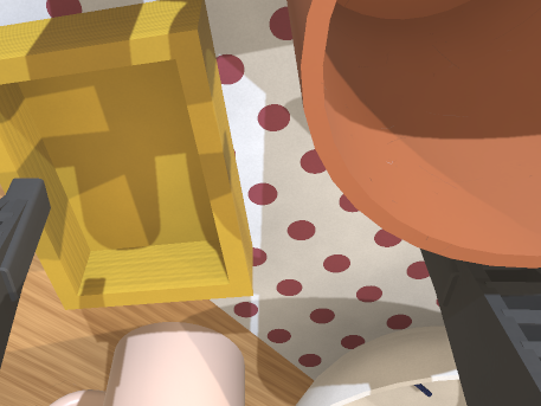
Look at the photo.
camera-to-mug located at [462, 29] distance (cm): 16.2
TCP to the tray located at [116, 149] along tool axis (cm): 5.4
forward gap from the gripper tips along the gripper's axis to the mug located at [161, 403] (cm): 1.2
